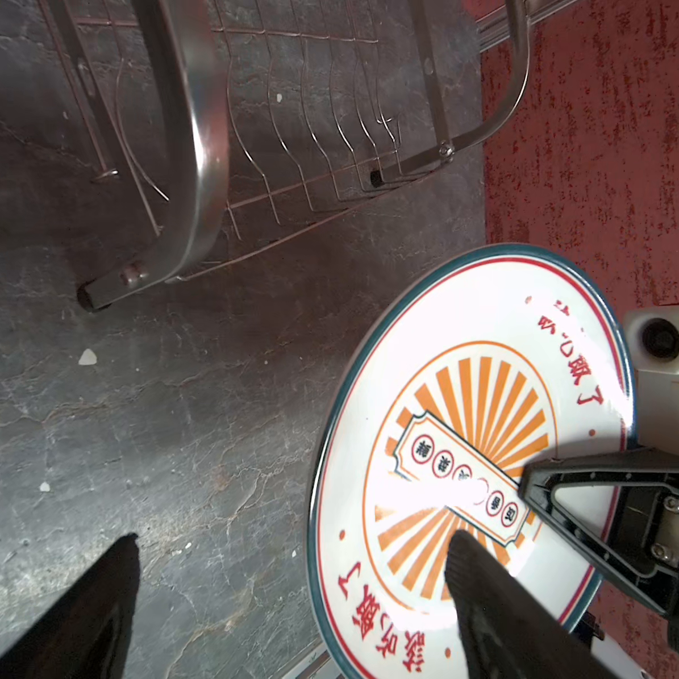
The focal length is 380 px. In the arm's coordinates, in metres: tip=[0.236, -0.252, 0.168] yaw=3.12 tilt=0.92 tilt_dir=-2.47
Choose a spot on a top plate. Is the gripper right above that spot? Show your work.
Top plate: at (488, 377)
Where the gripper would land: (86, 450)
Gap right in the picture ≈ 0.106 m
Gap up in the picture ≈ 0.038 m
Picture right, in the arm's axes = (cos(yaw), sin(yaw)) = (cos(3.12), sin(3.12)) = (-1.000, 0.022)
Picture up, in the arm's axes = (-sin(yaw), cos(yaw)) = (-0.022, -1.000)
Move = gap right × picture right + gap up × picture up = 0.106 × (-1.000, 0.022) + 0.038 × (-0.022, -1.000) = (-0.107, -0.036) m
Goal = tip + move = (0.236, -0.252) + (-0.107, -0.036) = (0.129, -0.288) m
Length of the move = √((-0.107)² + (-0.036)²) = 0.113 m
Lined up (within 0.02 m)? 0.113 ≥ 0.02, so no
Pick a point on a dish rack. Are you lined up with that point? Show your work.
Dish rack: at (273, 86)
Where the gripper would land: (86, 450)
Gap right in the picture ≈ 0.129 m
Gap up in the picture ≈ 0.254 m
Picture right, in the arm's axes = (cos(yaw), sin(yaw)) = (cos(3.12), sin(3.12)) = (-1.000, 0.022)
Picture up, in the arm's axes = (-sin(yaw), cos(yaw)) = (-0.022, -1.000)
Move = gap right × picture right + gap up × picture up = 0.129 × (-1.000, 0.022) + 0.254 × (-0.022, -1.000) = (-0.135, -0.251) m
Goal = tip + move = (0.236, -0.252) + (-0.135, -0.251) = (0.101, -0.503) m
Length of the move = √((-0.135)² + (-0.251)²) = 0.285 m
Lined up (within 0.02 m)? 0.285 ≥ 0.02, so no
